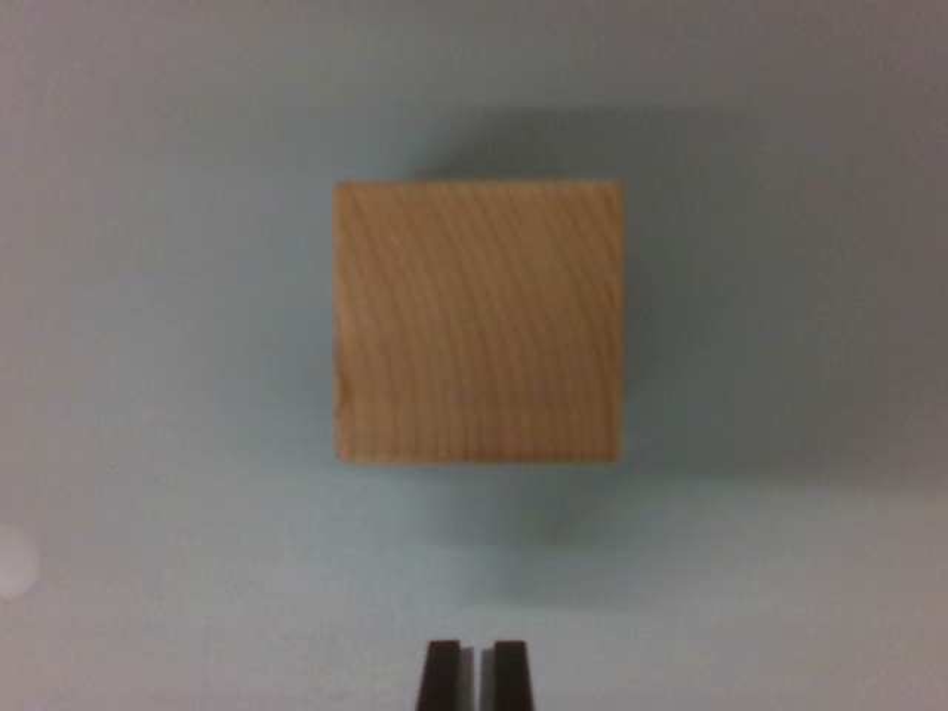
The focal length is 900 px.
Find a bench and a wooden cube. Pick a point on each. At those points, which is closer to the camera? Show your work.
Bench: pixel (165, 371), depth ≈ 18.2 cm
Wooden cube: pixel (476, 322), depth ≈ 13.7 cm
Compare the depths: 13.7 < 18.2
Closer to the camera: wooden cube
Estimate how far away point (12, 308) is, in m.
0.182
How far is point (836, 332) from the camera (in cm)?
18.0
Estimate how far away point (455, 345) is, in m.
0.138
